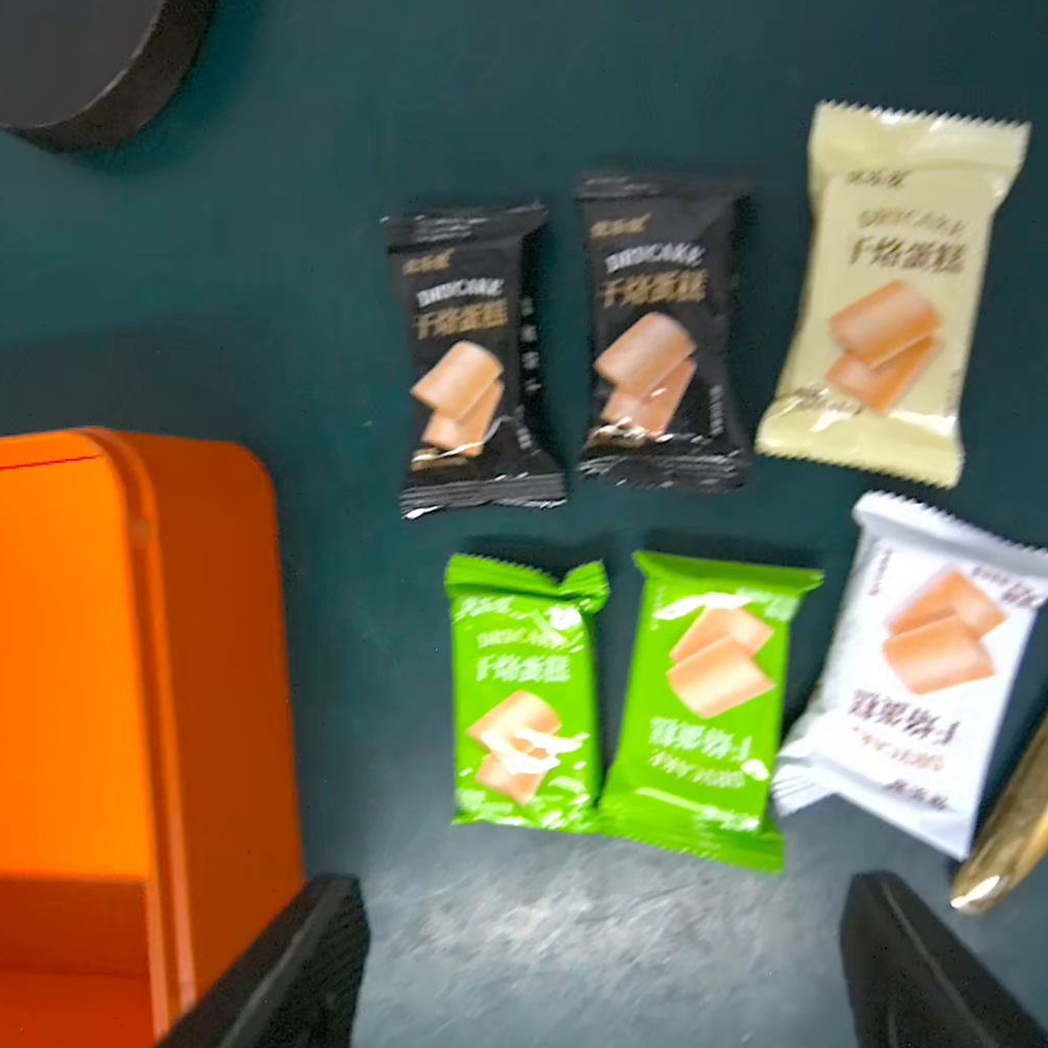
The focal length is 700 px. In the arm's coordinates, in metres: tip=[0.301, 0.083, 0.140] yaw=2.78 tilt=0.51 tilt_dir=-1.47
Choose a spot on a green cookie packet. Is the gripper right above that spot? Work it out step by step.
Green cookie packet: pixel (700, 728)
Spot straight below the gripper: (688, 717)
Gap right in the image ≈ 0.003 m
Gap up in the image ≈ -0.003 m
Image right, in the arm's axes = (cos(yaw), sin(yaw)) = (cos(2.78), sin(2.78)) = (-0.935, 0.354)
Image up, in the arm's axes = (-sin(yaw), cos(yaw)) = (-0.354, -0.935)
Move = gap right · image right + gap up · image up = 0.003 · (-0.935, 0.354) + (-0.003) · (-0.354, -0.935) = (-0.002, 0.004) m
Target = tip + move = (0.301, 0.083) + (-0.002, 0.004) = (0.299, 0.087) m
Length of the move = √((-0.002)² + 0.004²) = 0.004 m
Lined up (within 0.02 m)? 0.004 < 0.02, so yes
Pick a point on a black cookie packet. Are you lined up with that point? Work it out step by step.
Black cookie packet: pixel (458, 254)
Spot straight below the gripper: (688, 717)
Gap right in the image ≈ -0.072 m
Gap up in the image ≈ 0.130 m
Image right, in the arm's axes = (cos(yaw), sin(yaw)) = (cos(2.78), sin(2.78)) = (-0.935, 0.354)
Image up, in the arm's axes = (-sin(yaw), cos(yaw)) = (-0.354, -0.935)
Move = gap right · image right + gap up · image up = -0.072 · (-0.935, 0.354) + 0.130 · (-0.354, -0.935) = (0.021, -0.147) m
Target = tip + move = (0.301, 0.083) + (0.021, -0.147) = (0.322, -0.064) m
Length of the move = √(0.021² + (-0.147)²) = 0.148 m
Lined up (within 0.02 m)? 0.148 ≥ 0.02, so no
